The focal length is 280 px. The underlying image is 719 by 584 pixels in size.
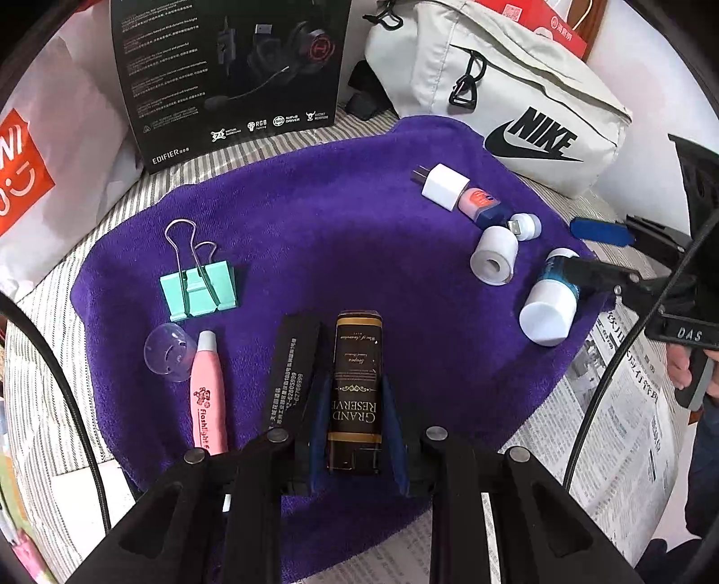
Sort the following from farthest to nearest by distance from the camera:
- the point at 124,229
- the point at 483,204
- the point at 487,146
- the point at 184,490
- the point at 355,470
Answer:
the point at 487,146
the point at 483,204
the point at 124,229
the point at 355,470
the point at 184,490

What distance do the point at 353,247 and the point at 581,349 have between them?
19.7 cm

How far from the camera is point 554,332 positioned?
0.452ft

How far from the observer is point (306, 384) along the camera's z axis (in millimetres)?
120

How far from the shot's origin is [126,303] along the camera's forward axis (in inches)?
4.74

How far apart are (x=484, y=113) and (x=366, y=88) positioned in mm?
164

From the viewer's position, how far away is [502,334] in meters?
0.156

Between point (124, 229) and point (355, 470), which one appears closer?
point (355, 470)

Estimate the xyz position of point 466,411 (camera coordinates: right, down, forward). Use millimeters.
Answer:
(60, 53, 133)

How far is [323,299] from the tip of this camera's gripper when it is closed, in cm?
5.0

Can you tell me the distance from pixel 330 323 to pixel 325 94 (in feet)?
0.793

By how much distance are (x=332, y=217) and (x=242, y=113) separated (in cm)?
15.6

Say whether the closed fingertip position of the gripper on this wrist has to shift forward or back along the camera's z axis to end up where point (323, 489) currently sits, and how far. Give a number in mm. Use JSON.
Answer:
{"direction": "back", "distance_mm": 23}

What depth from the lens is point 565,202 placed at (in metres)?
0.269

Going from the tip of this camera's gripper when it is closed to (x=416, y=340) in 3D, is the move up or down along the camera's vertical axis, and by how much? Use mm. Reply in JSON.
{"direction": "up", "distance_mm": 19}

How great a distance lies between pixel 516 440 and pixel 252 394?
5.92 inches

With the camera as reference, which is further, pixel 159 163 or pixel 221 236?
pixel 159 163

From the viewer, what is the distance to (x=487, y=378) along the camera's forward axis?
0.469 ft

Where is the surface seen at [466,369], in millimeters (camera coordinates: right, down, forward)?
(62, 32, 144)

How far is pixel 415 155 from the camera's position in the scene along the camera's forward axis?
20.9cm

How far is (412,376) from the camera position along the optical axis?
139 mm

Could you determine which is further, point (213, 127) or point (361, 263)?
point (213, 127)

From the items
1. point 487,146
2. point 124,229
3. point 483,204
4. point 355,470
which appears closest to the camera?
point 355,470

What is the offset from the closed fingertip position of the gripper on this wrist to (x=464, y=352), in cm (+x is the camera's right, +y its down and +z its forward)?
(6.3, -1.2, 1.8)

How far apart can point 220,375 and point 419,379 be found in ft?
0.329

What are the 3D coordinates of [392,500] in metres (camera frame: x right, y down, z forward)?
(0.017, 0.088, 0.106)

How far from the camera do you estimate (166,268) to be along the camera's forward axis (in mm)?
142
